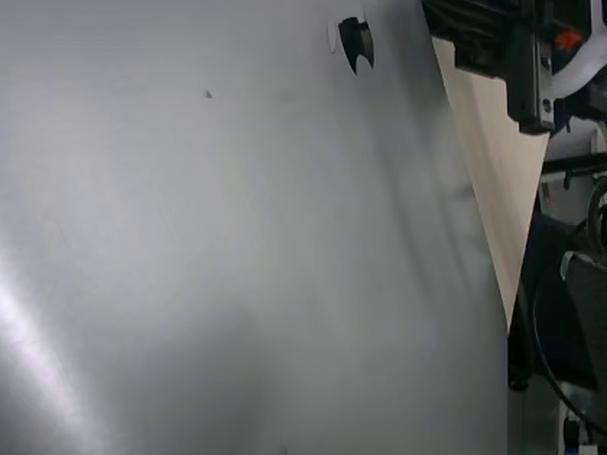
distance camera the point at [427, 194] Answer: 20.9 centimetres
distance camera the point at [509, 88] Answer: 25.0 centimetres
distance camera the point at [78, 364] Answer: 8.2 centimetres
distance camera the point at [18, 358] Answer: 7.5 centimetres
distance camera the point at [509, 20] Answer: 24.6 centimetres
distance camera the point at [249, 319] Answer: 12.1 centimetres
